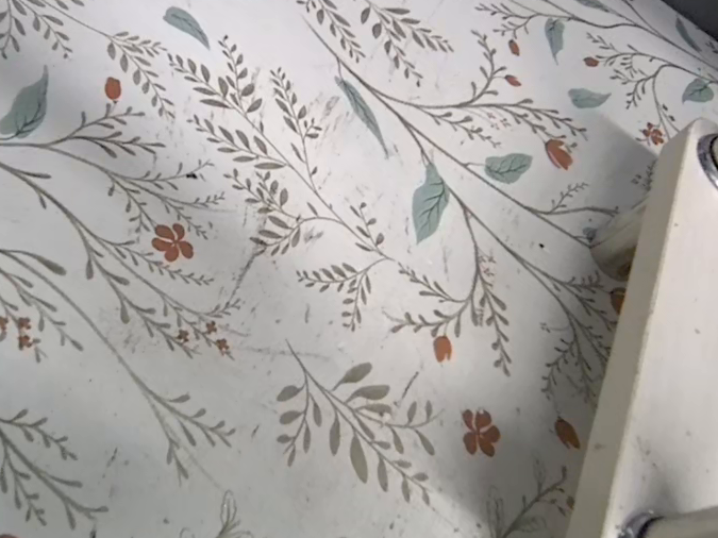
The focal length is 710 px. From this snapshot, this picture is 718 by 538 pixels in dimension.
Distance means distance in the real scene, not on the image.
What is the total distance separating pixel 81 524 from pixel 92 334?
5.4 centimetres

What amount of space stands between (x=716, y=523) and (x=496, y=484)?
0.093 meters

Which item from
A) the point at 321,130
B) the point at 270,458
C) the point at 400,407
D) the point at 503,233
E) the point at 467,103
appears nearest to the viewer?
the point at 270,458

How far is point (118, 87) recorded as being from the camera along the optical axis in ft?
0.862

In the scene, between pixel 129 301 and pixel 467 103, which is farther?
pixel 467 103

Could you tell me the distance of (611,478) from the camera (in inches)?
7.97

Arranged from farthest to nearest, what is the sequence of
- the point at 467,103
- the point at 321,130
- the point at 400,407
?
the point at 467,103
the point at 321,130
the point at 400,407

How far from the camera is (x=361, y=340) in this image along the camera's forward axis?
0.262 metres

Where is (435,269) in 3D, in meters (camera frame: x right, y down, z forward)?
(0.029, 0.000, 0.293)

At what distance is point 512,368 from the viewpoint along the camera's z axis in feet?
0.947

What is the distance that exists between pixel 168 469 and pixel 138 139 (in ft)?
0.371

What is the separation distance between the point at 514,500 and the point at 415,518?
0.041m

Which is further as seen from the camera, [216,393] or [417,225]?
[417,225]

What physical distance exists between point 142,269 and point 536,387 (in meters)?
0.157

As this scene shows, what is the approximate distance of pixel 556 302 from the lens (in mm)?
315

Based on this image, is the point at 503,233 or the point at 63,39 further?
the point at 503,233

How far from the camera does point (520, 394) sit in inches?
11.20

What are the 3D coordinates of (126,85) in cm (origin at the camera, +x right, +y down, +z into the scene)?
(-9.0, -6.6, 26.4)

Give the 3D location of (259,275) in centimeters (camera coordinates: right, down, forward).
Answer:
(-3.7, 0.2, 25.5)

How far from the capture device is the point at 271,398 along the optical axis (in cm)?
23.7

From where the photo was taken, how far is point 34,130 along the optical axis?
239mm

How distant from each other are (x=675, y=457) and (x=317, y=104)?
180 mm

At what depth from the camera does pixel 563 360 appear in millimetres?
301
